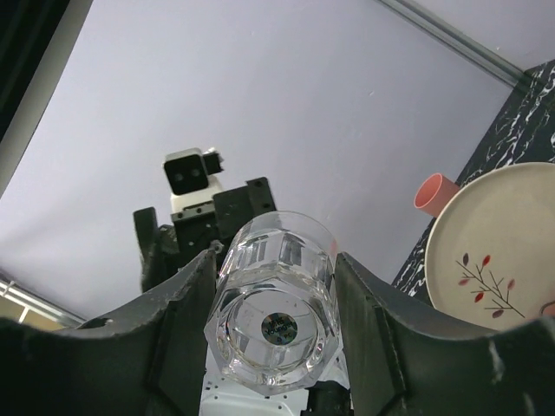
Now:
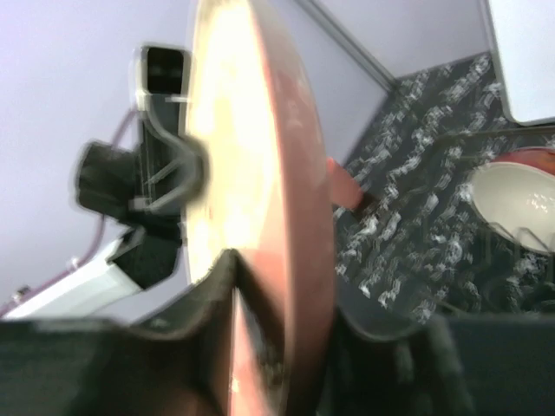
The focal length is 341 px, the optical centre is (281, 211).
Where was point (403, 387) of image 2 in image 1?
on the gripper
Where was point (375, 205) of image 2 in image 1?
hidden
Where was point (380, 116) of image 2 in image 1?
[504, 120]
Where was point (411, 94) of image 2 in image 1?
[544, 88]
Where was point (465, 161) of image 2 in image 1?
out of view
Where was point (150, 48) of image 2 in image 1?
moved
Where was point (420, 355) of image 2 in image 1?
on the gripper
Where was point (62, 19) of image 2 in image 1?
[186, 78]
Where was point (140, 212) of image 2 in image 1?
hidden
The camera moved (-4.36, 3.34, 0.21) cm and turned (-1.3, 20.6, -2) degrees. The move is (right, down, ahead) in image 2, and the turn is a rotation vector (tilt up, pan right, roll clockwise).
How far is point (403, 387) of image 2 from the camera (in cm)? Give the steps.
In image 1: it moves with the camera, so can't triangulate
Depth by eye ≈ 5.5 cm
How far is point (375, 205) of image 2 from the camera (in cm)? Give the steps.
In image 1: hidden, so can't triangulate
Depth by eye ≈ 68.1 cm
